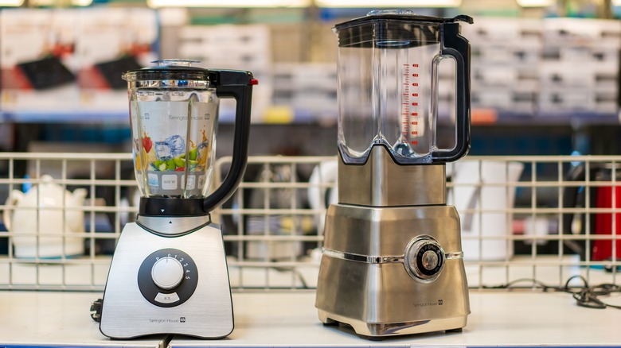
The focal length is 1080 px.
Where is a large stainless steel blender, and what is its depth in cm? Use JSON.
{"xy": [395, 179], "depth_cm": 144.1}
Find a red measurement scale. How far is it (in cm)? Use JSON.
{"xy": [410, 104], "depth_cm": 149.9}
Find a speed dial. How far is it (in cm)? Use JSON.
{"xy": [167, 277], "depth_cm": 140.6}
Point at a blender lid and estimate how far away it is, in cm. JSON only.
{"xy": [401, 17], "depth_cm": 145.3}
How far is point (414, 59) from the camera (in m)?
1.511
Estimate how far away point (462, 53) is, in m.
1.444
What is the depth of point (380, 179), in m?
1.434
